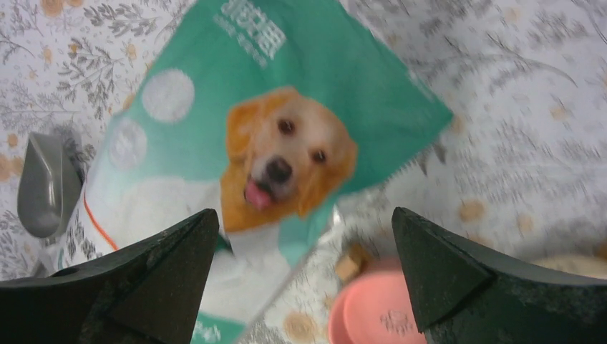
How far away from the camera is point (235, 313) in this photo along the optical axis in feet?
0.809

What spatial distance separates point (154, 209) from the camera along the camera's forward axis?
23.6 centimetres

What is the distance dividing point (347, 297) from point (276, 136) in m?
0.175

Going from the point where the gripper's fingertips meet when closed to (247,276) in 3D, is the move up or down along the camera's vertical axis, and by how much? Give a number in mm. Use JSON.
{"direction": "down", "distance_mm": 57}

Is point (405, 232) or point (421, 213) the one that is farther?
point (421, 213)

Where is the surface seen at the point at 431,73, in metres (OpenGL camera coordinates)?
(0.113, 0.092, -0.278)

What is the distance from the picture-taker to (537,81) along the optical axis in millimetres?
256

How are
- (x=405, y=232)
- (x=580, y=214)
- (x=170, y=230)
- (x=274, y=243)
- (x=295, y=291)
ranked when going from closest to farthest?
(x=170, y=230)
(x=405, y=232)
(x=274, y=243)
(x=580, y=214)
(x=295, y=291)

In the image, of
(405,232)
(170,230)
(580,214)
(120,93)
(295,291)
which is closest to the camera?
(170,230)

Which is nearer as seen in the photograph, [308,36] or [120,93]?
[308,36]

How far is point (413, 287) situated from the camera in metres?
0.122

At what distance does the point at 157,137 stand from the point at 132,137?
21 mm

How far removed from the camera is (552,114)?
256 mm

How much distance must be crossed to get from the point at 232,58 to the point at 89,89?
273 millimetres

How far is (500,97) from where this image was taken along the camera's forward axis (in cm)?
26.5

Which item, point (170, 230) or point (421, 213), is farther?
point (421, 213)

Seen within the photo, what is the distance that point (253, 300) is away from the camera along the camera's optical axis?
242mm

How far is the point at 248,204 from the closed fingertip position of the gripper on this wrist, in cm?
10.8

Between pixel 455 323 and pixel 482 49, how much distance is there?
0.839 feet

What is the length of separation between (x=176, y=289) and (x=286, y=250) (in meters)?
0.128

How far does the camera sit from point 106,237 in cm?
25.4

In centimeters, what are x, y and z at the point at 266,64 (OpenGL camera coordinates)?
(-3.1, 8.6, -24.1)

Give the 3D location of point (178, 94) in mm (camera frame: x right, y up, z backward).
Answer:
(-99, 62, -238)

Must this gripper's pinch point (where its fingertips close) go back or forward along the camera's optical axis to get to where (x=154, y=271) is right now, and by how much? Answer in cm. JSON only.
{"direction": "back", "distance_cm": 6.1}

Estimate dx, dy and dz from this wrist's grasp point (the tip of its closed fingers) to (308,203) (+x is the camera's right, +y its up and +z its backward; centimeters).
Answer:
(0.2, -0.3, -8.2)

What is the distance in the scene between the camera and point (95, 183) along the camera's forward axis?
0.257m

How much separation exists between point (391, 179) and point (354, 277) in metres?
0.100
